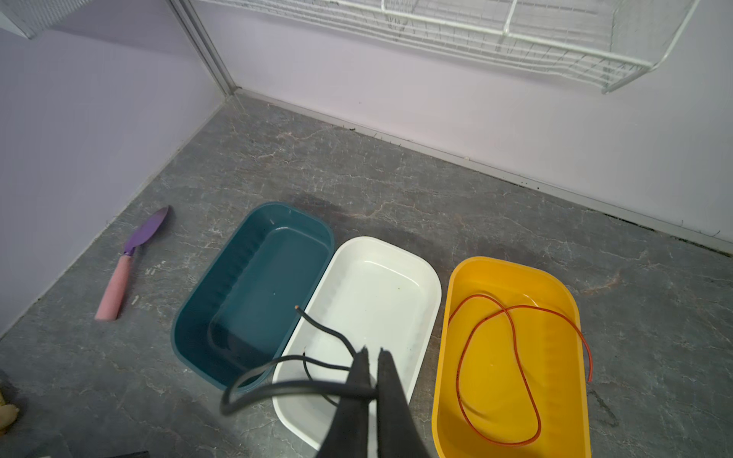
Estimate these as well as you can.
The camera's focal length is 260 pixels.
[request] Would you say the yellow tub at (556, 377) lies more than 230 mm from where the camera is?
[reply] Yes
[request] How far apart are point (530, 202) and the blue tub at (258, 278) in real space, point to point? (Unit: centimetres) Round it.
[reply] My estimate is 50 cm.
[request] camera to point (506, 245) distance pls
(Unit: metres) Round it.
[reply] Depth: 0.44 m.
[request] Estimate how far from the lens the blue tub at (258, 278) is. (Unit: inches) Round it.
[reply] The blue tub at (258, 278) sits about 17 in away.
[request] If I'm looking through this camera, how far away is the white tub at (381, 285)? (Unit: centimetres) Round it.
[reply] Its depth is about 42 cm.
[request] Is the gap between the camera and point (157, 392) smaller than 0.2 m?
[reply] No
